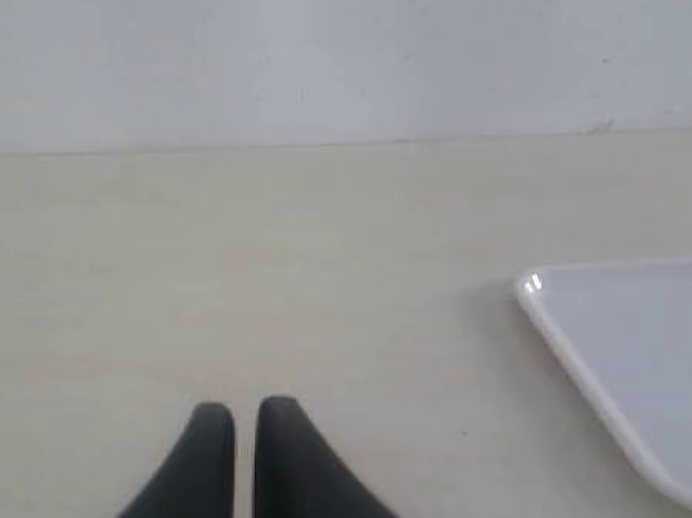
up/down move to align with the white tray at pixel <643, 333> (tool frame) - down: 104 millimeters
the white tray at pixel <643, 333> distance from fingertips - 387 millimeters
